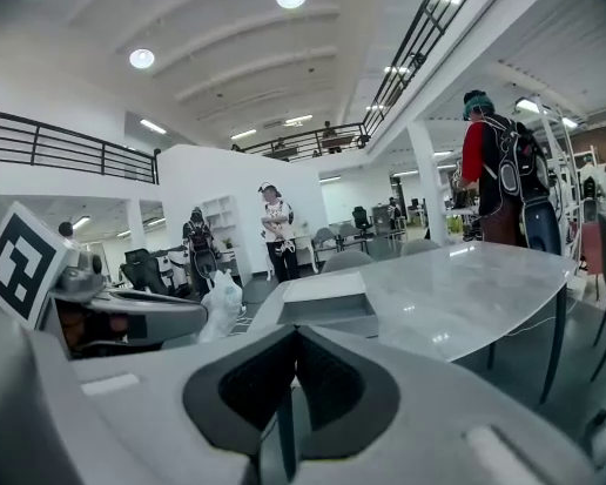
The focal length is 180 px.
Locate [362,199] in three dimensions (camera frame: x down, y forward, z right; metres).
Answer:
(-1.407, 5.495, 1.922)

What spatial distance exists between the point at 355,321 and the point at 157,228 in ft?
21.974

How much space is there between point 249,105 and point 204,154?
348.8cm

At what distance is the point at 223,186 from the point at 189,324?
4039mm

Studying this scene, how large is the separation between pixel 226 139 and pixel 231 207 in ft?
17.391

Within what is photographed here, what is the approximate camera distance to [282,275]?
8.628ft

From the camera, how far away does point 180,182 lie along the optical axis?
3.646m

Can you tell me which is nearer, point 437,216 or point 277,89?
point 437,216

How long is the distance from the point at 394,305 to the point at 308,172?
3.401 meters

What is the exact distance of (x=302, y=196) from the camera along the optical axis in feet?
11.472

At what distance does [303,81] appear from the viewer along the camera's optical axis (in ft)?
15.120

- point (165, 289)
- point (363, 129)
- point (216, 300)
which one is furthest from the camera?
point (363, 129)

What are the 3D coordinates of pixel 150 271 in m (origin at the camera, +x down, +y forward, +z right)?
(0.378, 1.822, -1.924)

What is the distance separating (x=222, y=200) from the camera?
3584mm

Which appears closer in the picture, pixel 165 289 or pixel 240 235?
pixel 165 289

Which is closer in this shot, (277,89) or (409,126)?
(409,126)

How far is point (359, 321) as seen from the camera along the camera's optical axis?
0.364 metres

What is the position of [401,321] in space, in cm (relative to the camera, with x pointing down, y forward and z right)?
(19.6, 38.8, 24.4)

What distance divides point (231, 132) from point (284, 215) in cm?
659.6

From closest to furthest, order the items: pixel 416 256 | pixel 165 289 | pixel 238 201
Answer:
pixel 416 256 → pixel 165 289 → pixel 238 201

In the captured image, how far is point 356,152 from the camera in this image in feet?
15.246

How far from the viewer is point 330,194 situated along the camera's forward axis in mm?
5532

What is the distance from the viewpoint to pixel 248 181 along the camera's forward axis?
354.7cm
